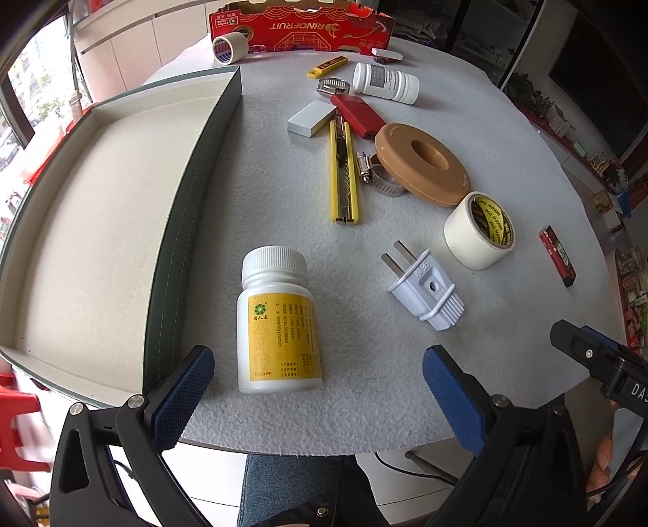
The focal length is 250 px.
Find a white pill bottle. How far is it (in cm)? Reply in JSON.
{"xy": [278, 343], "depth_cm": 8.8}
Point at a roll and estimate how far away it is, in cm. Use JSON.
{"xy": [478, 231], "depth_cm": 12.7}
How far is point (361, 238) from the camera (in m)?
0.151
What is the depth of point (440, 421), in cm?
11.2
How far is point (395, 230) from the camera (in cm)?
15.6
